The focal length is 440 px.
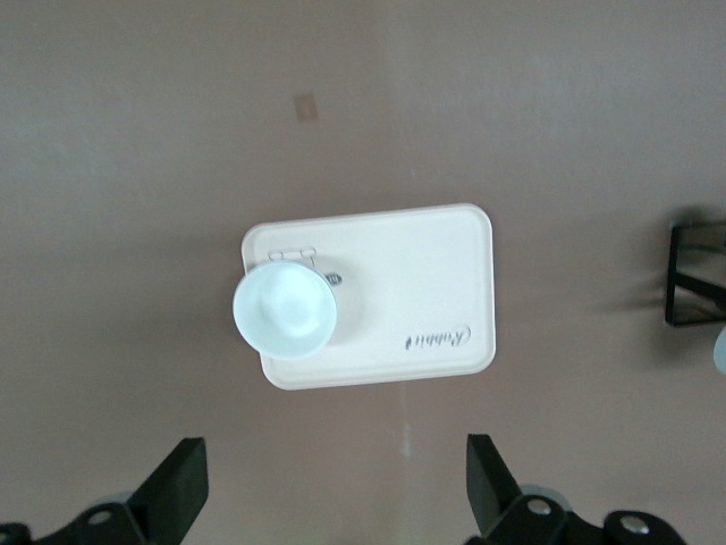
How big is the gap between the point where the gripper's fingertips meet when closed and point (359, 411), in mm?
454

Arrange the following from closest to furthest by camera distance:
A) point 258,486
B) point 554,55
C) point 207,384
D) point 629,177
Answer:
point 554,55 < point 629,177 < point 207,384 < point 258,486

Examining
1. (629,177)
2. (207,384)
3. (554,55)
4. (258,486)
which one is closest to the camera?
(554,55)

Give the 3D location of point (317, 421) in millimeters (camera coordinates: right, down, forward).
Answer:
(-68, 199, 606)

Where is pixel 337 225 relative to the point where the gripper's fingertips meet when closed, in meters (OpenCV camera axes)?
(-0.025, -0.126, 0.373)

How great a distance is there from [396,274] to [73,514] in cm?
59.9

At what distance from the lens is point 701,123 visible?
50.5cm

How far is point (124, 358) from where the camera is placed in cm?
58.4

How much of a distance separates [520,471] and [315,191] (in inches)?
18.98

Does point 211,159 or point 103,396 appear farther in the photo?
point 103,396

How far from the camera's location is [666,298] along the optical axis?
0.556 m

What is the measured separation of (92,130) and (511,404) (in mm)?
629

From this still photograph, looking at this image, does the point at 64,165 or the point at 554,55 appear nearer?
the point at 554,55

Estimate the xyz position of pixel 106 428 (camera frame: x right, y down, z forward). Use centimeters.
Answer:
(-36.5, 21.2, 61.1)

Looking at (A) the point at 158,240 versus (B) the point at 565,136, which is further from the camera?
(A) the point at 158,240

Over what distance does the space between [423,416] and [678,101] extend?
0.492 meters

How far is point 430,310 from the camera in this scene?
0.563m

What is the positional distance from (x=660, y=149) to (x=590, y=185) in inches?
3.49

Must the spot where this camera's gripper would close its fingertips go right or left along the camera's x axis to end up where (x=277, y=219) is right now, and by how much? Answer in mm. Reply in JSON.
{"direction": "left", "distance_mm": 98}

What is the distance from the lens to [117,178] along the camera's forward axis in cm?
52.5

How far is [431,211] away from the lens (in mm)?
531

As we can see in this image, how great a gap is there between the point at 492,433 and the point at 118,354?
52.0 centimetres

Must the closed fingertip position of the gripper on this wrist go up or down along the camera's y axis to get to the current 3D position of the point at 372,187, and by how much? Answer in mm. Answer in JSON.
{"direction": "up", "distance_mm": 169}

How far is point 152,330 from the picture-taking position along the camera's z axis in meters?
0.574

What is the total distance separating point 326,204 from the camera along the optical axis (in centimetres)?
53.2

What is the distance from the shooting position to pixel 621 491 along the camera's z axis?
631 mm

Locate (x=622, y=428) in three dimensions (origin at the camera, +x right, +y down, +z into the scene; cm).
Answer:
(35.5, 21.0, 60.6)
